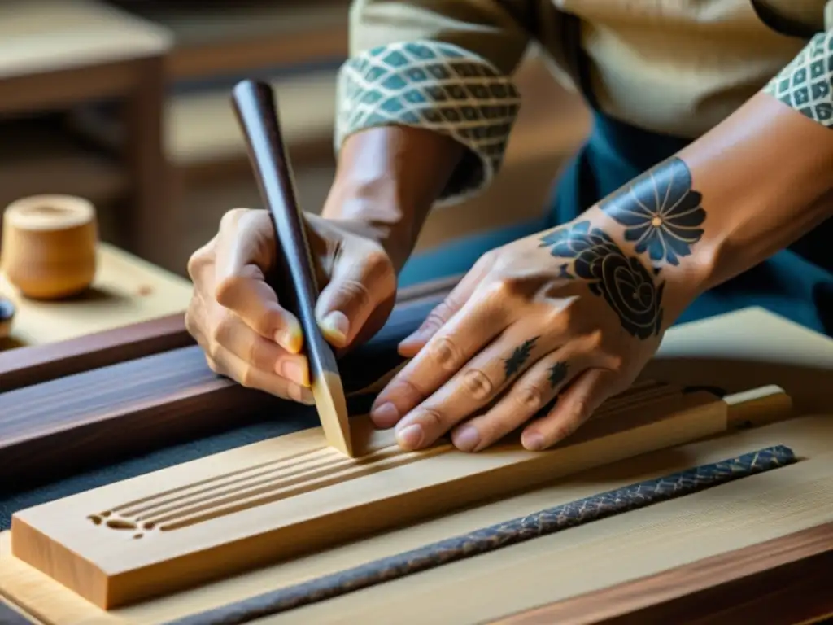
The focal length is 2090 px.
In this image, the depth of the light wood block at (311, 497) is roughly 1.02 m.
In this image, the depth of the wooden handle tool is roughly 1.14 m.
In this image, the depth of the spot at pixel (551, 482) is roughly 1.06 m.
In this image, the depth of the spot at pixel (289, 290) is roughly 1.13 m.
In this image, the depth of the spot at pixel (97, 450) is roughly 1.09 m.
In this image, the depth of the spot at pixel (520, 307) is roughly 1.11 m.
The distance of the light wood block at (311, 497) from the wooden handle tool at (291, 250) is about 0.17 m.
